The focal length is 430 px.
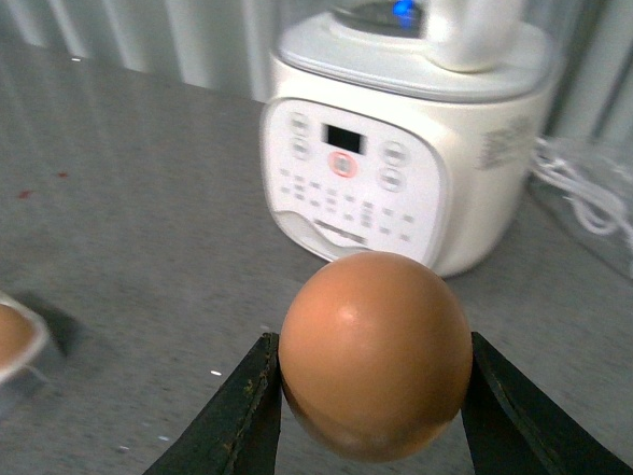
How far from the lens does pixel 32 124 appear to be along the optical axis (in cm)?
62.2

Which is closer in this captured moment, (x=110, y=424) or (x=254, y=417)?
(x=254, y=417)

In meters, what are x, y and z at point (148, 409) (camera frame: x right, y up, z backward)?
(-0.112, -0.115, -0.282)

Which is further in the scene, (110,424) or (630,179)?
(630,179)

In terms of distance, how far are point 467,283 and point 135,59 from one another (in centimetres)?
69.5

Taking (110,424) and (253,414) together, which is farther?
(110,424)

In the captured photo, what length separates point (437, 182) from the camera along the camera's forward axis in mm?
266

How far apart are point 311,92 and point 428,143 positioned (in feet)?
0.29

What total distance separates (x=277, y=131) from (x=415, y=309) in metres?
0.27

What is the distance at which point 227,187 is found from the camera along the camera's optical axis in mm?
496

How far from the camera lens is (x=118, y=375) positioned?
0.993 feet

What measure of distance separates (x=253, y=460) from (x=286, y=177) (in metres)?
0.29

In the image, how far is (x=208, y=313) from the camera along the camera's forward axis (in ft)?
1.14

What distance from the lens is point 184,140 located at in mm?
588

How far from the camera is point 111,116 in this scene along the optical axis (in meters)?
0.64

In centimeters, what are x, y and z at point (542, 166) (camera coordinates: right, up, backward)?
(24.7, 7.8, -46.3)

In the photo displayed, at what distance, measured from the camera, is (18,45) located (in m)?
0.90
